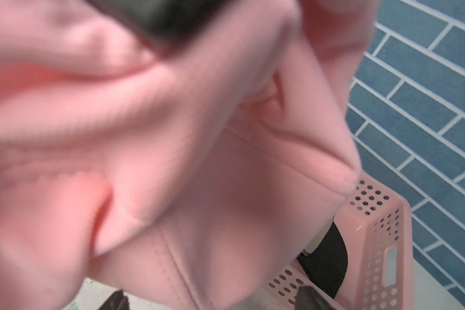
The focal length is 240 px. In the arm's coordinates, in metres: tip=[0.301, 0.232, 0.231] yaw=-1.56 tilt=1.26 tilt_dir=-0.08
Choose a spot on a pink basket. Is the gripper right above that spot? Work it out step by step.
Pink basket: pixel (373, 301)
Going straight down, the gripper lands: below the image
Offset right in the image ≈ 0.289 m
Offset up in the image ≈ 0.074 m
Image right, in the arm's axes = (cos(yaw), sin(yaw)) = (cos(-1.56), sin(-1.56)) = (0.011, -1.000)
Image up, in the arm's axes = (-sin(yaw), cos(yaw)) = (1.000, 0.011)
Move = offset right × image right + offset up × image up = 0.289 × (0.011, -1.000) + 0.074 × (1.000, 0.011) = (0.077, -0.288) m
Goal = tip + move = (0.301, 0.232) + (0.077, -0.288) = (0.378, -0.056) m
Length of the move = √(0.077² + (-0.288)²) = 0.298 m
Lined up (within 0.02 m)? 0.298 ≥ 0.02, so no
